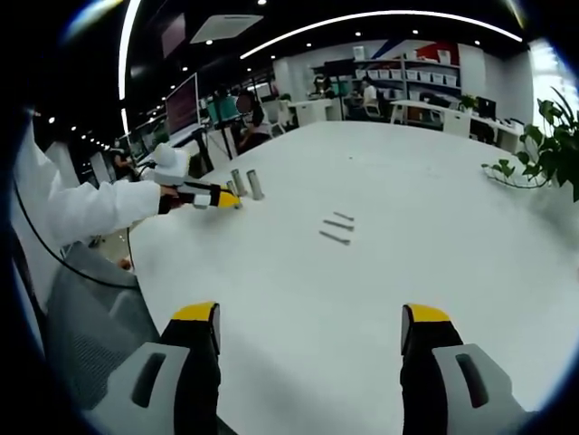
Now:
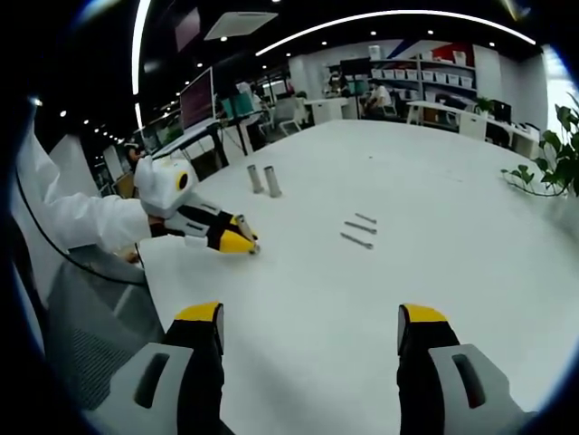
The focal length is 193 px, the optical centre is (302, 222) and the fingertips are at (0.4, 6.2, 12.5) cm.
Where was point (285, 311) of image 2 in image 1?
[269, 308]
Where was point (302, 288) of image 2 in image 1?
[284, 286]
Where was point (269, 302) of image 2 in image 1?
[254, 300]
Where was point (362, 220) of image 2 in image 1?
[340, 218]
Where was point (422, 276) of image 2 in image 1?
[401, 272]
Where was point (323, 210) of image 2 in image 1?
[303, 211]
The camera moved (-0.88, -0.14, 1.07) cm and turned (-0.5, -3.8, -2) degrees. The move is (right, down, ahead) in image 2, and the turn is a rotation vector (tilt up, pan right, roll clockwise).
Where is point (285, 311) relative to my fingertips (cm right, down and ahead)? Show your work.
In image 1: (269, 308)
Lens distortion: small
Corrected for the turn = (269, 308) rotated by (0.5, 3.8, 2) degrees = (279, 304)
Parallax in y = 304 - 311 = -7 px, too small to triangulate
Depth: about 19.6 cm
Right of the camera: about -1.9 cm
Down from the camera: about 9.8 cm
Offset = (right, down, depth) - fingertips = (-1.9, 9.8, 19.6) - (0.4, 6.2, 12.5) = (-2.3, 3.6, 7.1) cm
Between the fingers? no
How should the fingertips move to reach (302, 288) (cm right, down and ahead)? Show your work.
In image 1: (284, 286)
Lens distortion: small
Corrected for the turn = (284, 286) rotated by (0.5, 3.8, 2) degrees = (295, 283)
Parallax in x = 295 - 302 = -7 px, too small to triangulate
Depth: about 21.6 cm
Right of the camera: about 0.0 cm
Down from the camera: about 7.8 cm
Offset = (right, down, depth) - fingertips = (0.0, 7.8, 21.6) - (0.4, 6.2, 12.5) = (-0.4, 1.6, 9.1) cm
Between the fingers? no
